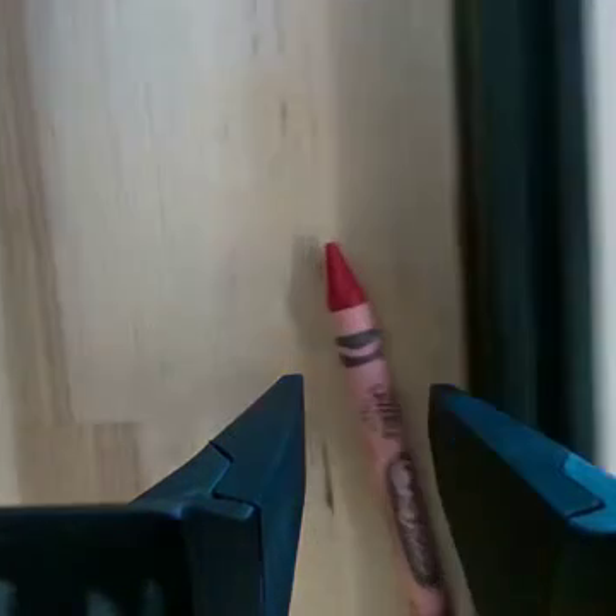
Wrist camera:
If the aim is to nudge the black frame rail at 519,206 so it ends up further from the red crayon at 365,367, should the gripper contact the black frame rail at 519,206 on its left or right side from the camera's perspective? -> left
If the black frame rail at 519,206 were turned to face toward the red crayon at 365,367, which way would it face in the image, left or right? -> left
